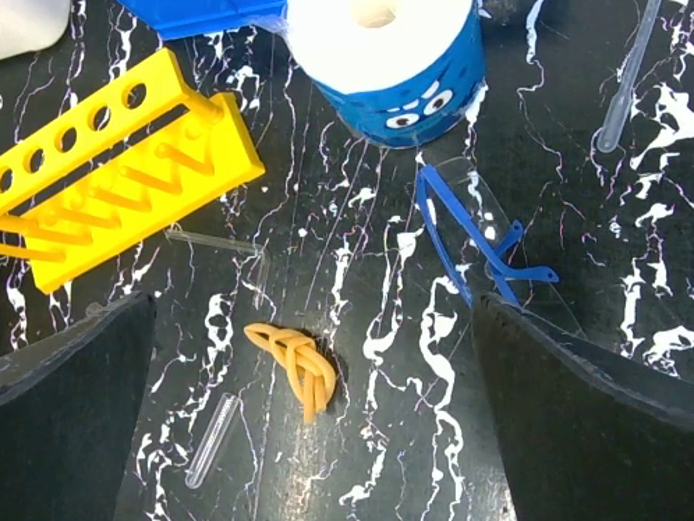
* **the point at column 448, row 500 range from camera (centimetres):** 37
* **far object the point at column 307, row 78 vs the point at column 519, row 188:** point at column 307, row 78
* **range to the point at column 220, row 443 (centimetres):** 42
* **camera-nearest of the point at column 275, row 4 and the point at column 510, row 343:** point at column 510, row 343
